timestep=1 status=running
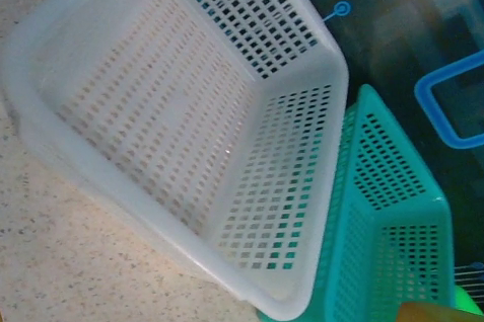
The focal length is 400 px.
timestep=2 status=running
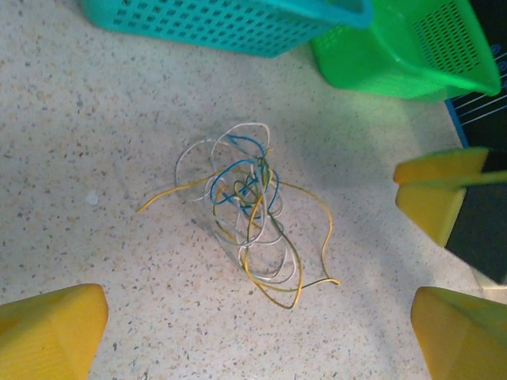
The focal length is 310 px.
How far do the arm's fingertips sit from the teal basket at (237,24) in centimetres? Approx. 23.6 cm
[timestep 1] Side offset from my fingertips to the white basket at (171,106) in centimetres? Left: 2.6 cm
